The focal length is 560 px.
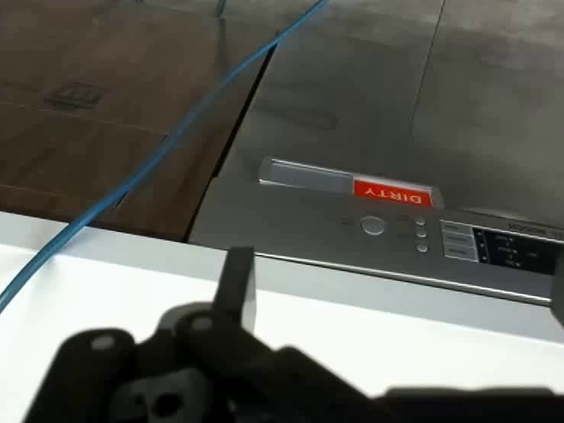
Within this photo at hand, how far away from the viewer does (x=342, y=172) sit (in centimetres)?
57.0

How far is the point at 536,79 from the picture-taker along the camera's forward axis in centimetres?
100.0

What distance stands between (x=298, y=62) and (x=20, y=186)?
0.509m

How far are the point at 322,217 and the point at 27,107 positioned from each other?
14.65 inches

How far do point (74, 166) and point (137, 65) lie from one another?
30.7cm

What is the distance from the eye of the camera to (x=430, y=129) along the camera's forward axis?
0.712 meters

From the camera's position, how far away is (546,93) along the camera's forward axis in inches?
36.38

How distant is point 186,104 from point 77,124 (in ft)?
0.449

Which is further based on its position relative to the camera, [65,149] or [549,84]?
[549,84]

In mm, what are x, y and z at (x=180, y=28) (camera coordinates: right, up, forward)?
(-180, 324, 986)

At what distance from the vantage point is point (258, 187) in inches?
20.32

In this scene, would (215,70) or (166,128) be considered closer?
(166,128)

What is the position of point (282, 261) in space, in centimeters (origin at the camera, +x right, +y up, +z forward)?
(0.1, -3.8, 43.2)

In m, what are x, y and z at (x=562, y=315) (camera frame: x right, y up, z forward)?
(0.078, -0.029, 0.154)

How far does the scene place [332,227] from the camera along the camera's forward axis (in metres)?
0.476

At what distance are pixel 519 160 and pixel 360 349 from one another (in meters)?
0.385

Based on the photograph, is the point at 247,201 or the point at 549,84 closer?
the point at 247,201

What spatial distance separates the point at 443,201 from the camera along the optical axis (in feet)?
1.821

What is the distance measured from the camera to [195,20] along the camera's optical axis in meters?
1.041

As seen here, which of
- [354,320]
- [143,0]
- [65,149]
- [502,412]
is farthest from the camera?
[143,0]

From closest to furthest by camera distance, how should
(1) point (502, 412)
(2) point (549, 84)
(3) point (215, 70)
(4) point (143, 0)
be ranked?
1. (1) point (502, 412)
2. (3) point (215, 70)
3. (2) point (549, 84)
4. (4) point (143, 0)

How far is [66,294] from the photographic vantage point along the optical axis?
408 mm

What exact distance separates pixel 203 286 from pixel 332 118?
1.206 ft
